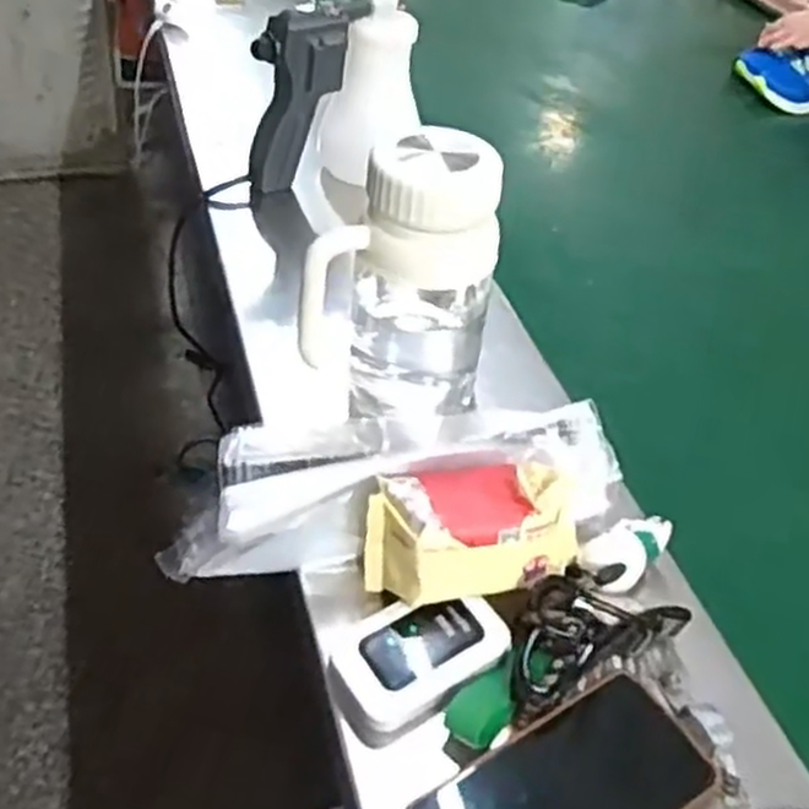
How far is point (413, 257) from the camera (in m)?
0.615
